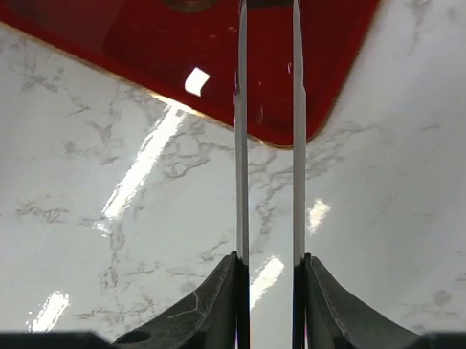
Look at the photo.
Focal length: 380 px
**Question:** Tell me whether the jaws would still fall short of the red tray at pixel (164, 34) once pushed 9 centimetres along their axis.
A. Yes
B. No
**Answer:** A

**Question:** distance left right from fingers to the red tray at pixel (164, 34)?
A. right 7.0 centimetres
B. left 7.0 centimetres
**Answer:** B

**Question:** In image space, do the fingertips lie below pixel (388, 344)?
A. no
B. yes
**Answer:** A

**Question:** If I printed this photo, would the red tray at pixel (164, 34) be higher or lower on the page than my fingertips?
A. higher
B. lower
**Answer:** A

